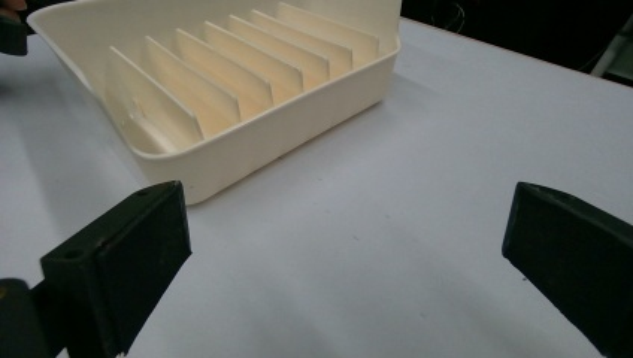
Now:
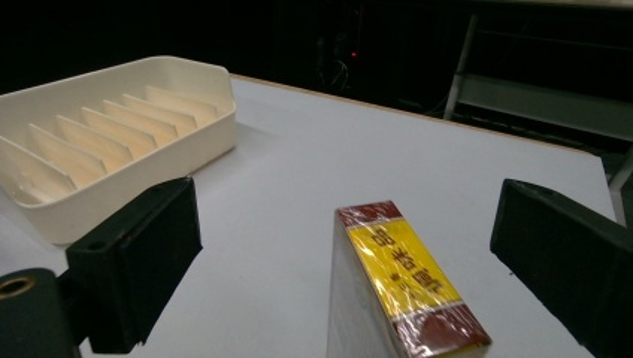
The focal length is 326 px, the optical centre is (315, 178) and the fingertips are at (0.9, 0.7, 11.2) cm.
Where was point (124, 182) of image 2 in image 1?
[259, 134]
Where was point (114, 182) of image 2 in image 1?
[248, 133]
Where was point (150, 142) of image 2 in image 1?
[297, 82]
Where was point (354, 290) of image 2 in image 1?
out of view
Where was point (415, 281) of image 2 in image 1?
out of view
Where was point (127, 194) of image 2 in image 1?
[259, 152]
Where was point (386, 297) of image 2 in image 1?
out of view
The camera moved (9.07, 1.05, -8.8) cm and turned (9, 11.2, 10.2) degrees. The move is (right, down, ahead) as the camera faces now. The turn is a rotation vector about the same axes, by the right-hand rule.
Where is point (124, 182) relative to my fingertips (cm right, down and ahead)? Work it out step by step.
Same point in image 1: (259, 134)
Lens distortion: small
Without the rotation = (259, 134) rotated by (-9, -11.2, -10.2) degrees = (188, 201)
Parallax in x = 188 - 124 = 64 px
Pixels from centre = 188 - 315 = -127 px
Depth = (focal length * move right - pixels from centre * move ahead) / parallax = (326 * 9.07 - (-127) * (-8.8)) / 64 = (2956.82 - 1117.6) / 64 = 1839.22 / 64 = 28.7 cm
Right of the camera ≈ -17.0 cm
Down from the camera ≈ 0.4 cm
From the fingertips = (right, down, depth) - fingertips = (-17.0, 0.4, 28.7) - (0.9, 0.7, 11.2) = (-17.9, -0.3, 17.5) cm
Between the fingers? no
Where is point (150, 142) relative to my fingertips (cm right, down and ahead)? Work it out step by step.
Same point in image 1: (297, 82)
Lens distortion: small
Without the rotation = (297, 82) rotated by (-9, -11.2, -10.2) degrees = (221, 144)
Parallax in x = 221 - 150 = 71 px
Pixels from centre = 221 - 315 = -94 px
Depth = (focal length * move right - pixels from centre * move ahead) / parallax = (326 * 9.07 - (-94) * (-8.8)) / 71 = (2956.82 - 827.2) / 71 = 2129.62 / 71 = 30.0 cm
Right of the camera ≈ -15.4 cm
Down from the camera ≈ -3.4 cm
From the fingertips = (right, down, depth) - fingertips = (-15.4, -3.4, 30.0) - (0.9, 0.7, 11.2) = (-16.3, -4.1, 18.8) cm
Between the fingers? no
